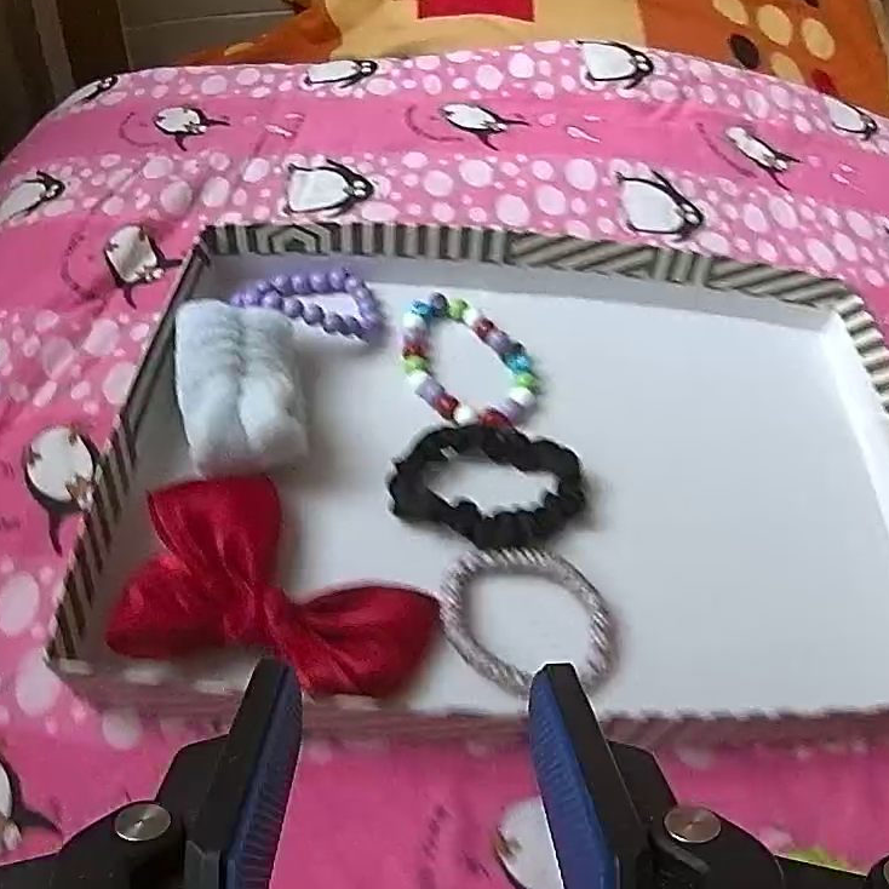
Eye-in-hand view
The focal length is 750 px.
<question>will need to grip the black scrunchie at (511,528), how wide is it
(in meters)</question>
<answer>~0.068 m</answer>
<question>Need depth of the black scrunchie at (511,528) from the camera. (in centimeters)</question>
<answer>~26.3 cm</answer>
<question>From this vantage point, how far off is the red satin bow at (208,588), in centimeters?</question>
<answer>~23.8 cm</answer>
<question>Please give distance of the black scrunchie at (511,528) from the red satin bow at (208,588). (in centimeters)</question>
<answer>~10.7 cm</answer>
